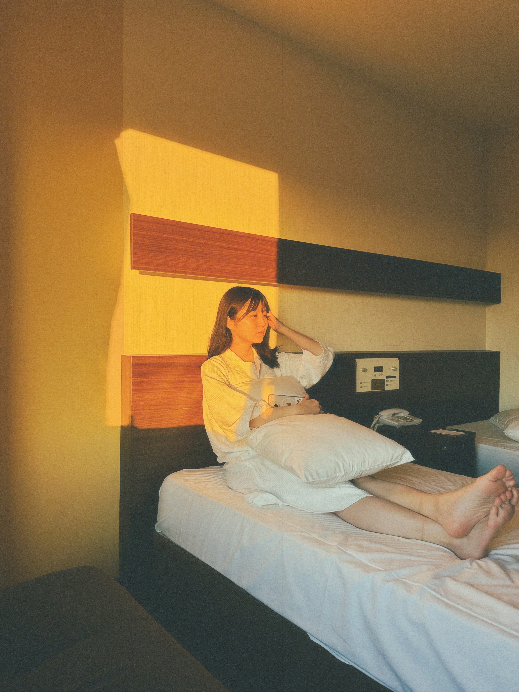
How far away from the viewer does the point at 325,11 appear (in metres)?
2.17

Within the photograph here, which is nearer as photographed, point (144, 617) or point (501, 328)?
point (144, 617)

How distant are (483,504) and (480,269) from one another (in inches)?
103

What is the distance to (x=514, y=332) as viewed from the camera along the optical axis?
332 cm

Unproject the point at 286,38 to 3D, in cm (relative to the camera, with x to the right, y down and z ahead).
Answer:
(14, -155, 239)

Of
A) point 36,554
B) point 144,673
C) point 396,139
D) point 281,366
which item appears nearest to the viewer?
point 144,673

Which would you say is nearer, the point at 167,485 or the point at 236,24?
the point at 167,485

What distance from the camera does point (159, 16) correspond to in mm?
1983

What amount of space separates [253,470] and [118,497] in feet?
2.15

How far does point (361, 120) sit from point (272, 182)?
31.6 inches

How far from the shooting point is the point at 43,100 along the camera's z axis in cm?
178

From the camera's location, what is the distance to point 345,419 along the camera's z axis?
169 centimetres

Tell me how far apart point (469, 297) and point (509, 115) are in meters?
1.22

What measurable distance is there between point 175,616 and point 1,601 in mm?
742

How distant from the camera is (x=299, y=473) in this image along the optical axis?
1393 mm

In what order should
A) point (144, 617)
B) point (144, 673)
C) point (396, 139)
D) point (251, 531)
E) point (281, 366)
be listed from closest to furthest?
point (144, 673), point (144, 617), point (251, 531), point (281, 366), point (396, 139)

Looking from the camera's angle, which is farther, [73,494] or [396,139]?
[396,139]

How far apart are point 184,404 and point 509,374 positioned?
96.8 inches

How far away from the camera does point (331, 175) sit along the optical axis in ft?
8.48

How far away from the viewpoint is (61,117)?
182cm

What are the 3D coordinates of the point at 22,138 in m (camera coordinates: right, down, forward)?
(-0.87, -0.76, 1.74)

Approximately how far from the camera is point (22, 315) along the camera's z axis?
5.73ft

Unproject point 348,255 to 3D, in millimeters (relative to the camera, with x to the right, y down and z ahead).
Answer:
(481, -489, 2568)
